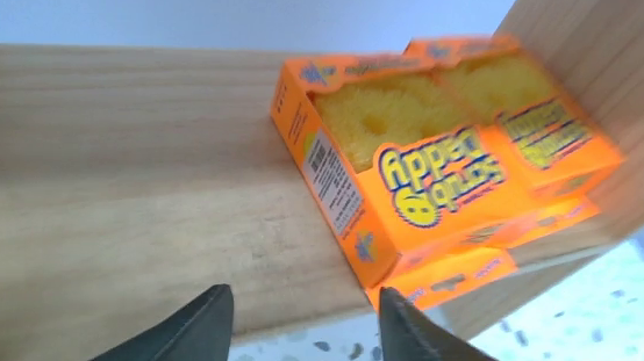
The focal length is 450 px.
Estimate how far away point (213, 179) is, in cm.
24.7
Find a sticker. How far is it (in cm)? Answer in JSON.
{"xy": [338, 194], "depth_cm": 23.8}
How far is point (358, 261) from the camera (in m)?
0.234
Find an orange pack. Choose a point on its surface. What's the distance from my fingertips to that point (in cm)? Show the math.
Where the fingertips would meet: pixel (304, 295), depth: about 14.8 cm
Orange pack: pixel (560, 152), depth: about 28.8 cm
Ahead = object depth - fingertip depth = 28.8 - 14.8 = 14.0 cm
Right of the fingertips: about 15.6 cm
Down from the fingertips: about -6.8 cm
Distance = sqrt(ahead^2 + right^2 + down^2) = sqrt(14.0^2 + 15.6^2 + (-6.8)^2) = 22.0 cm
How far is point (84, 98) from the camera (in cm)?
25.1
